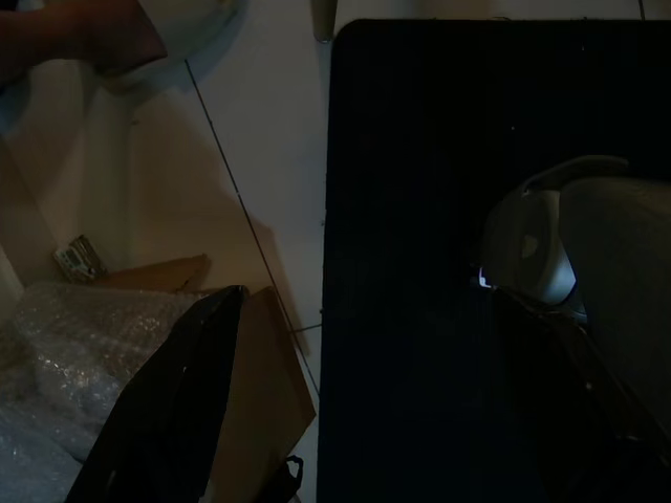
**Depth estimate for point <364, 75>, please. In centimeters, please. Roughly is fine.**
About 59cm.

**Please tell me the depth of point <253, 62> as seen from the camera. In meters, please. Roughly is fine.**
I'd say 0.62m.

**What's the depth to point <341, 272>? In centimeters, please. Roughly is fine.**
Around 69cm.

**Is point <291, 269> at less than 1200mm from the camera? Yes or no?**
yes

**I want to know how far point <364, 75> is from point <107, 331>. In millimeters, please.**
The distance is about 461mm.

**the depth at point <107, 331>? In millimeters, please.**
Roughly 439mm from the viewpoint.

